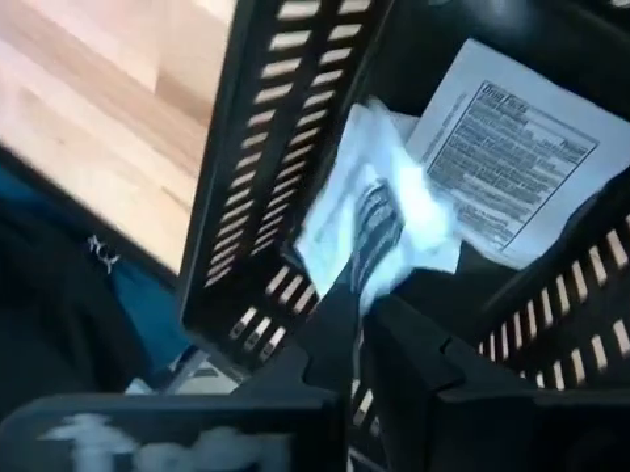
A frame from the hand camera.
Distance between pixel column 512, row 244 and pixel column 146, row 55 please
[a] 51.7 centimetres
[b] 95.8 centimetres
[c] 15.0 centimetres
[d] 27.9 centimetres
c
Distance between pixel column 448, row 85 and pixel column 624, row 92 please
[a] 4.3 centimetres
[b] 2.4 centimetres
a
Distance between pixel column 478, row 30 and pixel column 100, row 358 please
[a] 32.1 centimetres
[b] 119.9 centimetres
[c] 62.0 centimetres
c
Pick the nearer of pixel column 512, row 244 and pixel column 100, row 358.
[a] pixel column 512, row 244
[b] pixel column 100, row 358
a
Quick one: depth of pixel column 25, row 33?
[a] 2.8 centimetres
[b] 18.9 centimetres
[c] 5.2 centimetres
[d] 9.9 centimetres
b
